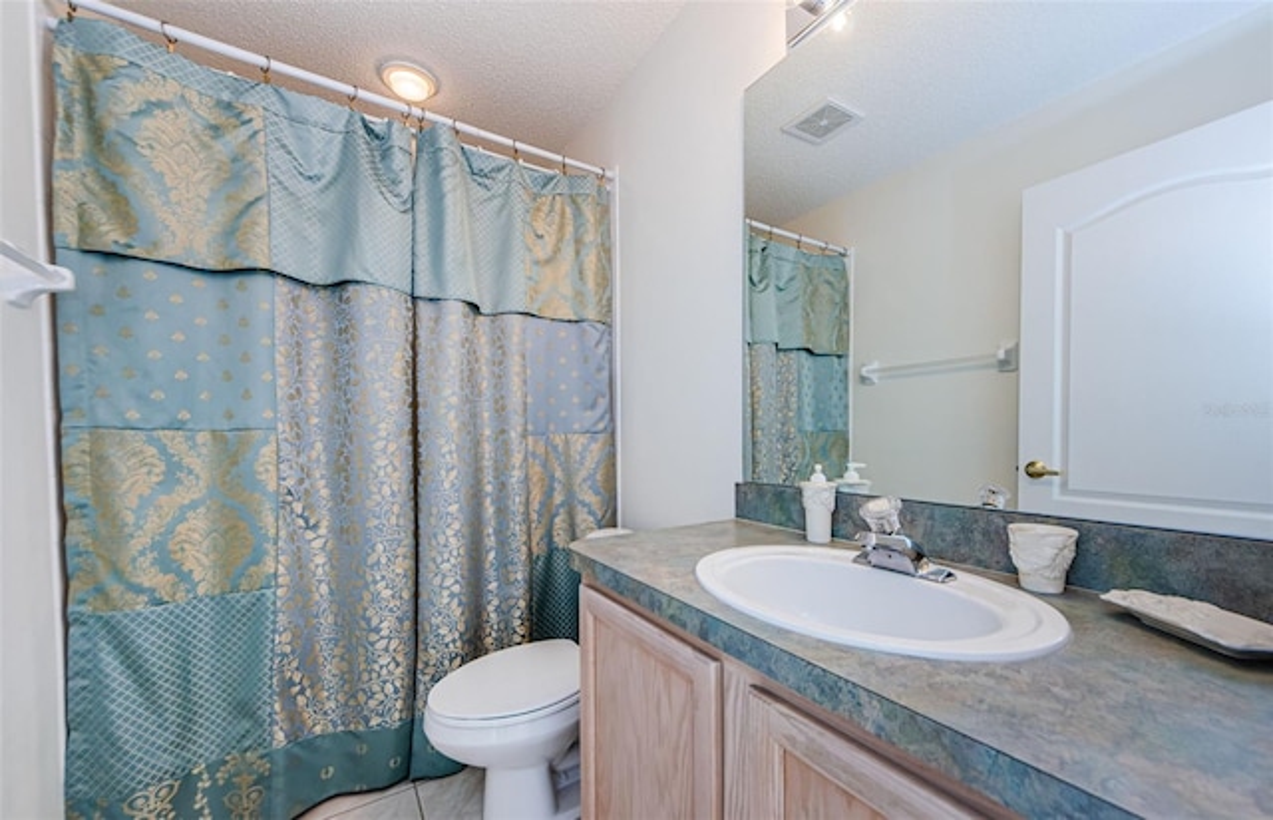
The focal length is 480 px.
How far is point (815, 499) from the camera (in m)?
1.038
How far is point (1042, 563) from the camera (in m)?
0.705
